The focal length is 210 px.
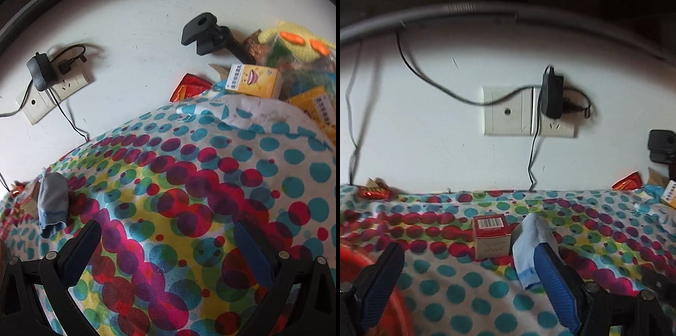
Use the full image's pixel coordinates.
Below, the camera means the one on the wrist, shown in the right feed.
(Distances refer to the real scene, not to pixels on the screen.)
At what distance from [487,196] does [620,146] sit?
0.312 meters

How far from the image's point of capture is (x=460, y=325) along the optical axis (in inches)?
6.75

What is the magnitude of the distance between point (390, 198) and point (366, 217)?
7.1 cm

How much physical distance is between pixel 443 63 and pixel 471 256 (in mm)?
308

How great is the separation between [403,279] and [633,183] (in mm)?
508

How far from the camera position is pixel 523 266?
0.236 metres

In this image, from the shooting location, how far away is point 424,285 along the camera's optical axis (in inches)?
8.34

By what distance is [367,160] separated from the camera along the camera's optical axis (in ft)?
1.182

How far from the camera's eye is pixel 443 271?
0.774ft

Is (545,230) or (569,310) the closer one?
(569,310)

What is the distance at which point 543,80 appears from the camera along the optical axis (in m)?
0.329

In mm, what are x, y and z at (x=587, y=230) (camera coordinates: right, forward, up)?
(139, 330, -102)

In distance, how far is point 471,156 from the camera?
0.391 metres

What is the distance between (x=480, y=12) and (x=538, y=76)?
0.162m

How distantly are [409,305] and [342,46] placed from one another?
0.396 metres

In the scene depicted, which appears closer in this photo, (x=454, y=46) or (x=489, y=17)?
(x=489, y=17)

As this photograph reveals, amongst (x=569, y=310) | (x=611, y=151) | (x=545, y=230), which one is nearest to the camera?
(x=569, y=310)

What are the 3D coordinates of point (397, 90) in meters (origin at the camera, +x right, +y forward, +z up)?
(-0.188, 0.317, 0.143)

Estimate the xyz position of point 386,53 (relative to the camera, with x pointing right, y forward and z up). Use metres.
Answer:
(-0.200, 0.284, 0.210)

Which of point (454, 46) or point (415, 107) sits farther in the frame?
point (415, 107)

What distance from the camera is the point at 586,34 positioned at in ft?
0.947

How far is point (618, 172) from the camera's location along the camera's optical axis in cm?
45.1

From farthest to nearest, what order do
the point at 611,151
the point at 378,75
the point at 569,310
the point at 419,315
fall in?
the point at 611,151 > the point at 378,75 > the point at 419,315 > the point at 569,310
